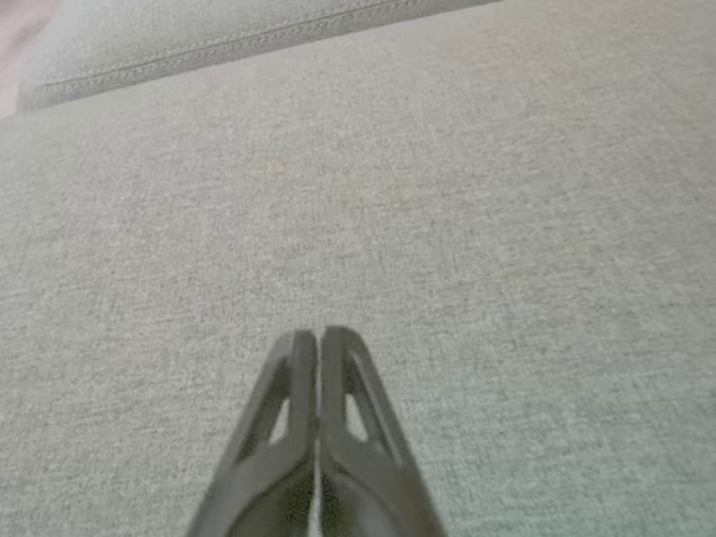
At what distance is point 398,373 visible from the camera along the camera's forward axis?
0.178 meters

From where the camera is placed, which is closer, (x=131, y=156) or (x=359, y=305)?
(x=359, y=305)

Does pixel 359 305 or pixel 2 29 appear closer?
pixel 359 305

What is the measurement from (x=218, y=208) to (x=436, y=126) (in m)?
0.085

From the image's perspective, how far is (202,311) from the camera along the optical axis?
208mm

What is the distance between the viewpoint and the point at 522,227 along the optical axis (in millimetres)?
214

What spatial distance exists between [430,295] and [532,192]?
54mm

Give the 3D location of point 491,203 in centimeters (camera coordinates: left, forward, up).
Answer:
(-4.1, 22.5, 2.0)

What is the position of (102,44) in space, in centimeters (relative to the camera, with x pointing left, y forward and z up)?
(20.2, 56.1, 17.8)

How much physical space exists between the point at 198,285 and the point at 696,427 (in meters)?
0.140

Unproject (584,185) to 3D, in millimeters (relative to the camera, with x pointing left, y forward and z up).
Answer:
(-69, 225, 25)

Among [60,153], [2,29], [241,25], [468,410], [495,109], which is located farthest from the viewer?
[2,29]

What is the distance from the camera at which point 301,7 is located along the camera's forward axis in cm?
54.2

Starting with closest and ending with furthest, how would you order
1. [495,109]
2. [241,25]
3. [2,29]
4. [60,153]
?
[495,109] → [60,153] → [241,25] → [2,29]

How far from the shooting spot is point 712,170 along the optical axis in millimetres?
221

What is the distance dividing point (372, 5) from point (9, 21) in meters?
1.843

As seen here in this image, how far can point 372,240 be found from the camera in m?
0.221

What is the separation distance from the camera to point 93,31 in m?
0.576

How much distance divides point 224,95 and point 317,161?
9.4 centimetres

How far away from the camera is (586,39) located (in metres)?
0.309

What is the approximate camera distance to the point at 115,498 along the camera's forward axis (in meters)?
0.163

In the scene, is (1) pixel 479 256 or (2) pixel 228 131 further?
(2) pixel 228 131

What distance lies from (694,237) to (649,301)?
2.9cm
